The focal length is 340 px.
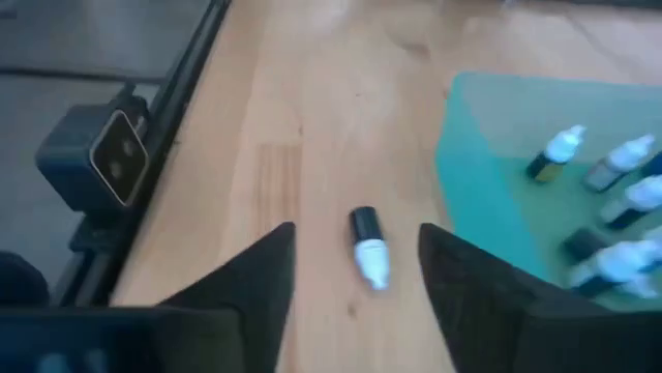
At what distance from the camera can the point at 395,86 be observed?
328mm

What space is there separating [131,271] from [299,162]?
0.417 ft

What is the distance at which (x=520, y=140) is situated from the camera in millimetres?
269

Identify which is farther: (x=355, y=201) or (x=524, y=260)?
(x=355, y=201)

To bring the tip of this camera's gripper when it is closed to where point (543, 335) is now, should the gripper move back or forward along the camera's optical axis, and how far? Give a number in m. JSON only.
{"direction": "back", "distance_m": 0.055}

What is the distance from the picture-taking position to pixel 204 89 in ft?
0.98

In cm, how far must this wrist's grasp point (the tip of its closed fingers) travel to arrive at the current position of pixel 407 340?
9.4

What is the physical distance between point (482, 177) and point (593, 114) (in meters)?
0.14

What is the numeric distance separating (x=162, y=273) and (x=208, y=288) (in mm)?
143

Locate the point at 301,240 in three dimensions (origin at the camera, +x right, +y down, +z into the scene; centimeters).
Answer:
(-1.7, 3.4, 20.6)

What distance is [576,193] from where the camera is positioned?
0.26 meters

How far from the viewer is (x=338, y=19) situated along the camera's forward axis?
415 millimetres

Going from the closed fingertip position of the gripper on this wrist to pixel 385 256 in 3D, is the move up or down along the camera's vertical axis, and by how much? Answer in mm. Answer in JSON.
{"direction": "down", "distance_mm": 21}

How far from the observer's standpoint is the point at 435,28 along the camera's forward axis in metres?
0.42

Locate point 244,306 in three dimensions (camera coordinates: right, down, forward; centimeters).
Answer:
(-1.4, 2.0, 5.6)

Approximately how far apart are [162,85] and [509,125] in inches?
11.27

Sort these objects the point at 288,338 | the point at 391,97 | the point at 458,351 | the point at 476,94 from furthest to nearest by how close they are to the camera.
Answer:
the point at 391,97 → the point at 476,94 → the point at 288,338 → the point at 458,351

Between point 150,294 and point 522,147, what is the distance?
286 millimetres

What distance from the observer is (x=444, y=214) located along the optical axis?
0.754 ft

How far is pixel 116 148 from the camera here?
0.18 meters

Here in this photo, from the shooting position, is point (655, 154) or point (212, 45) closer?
point (655, 154)

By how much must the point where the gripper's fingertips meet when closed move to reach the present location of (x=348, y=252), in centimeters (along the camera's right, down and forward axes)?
(0.1, 2.2, 9.4)

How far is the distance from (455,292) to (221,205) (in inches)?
6.65

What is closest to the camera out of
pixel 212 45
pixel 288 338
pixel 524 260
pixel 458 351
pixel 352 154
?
pixel 458 351

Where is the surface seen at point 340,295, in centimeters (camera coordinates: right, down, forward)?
(0.6, 6.1, 18.5)

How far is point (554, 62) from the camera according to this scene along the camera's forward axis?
1.308 feet
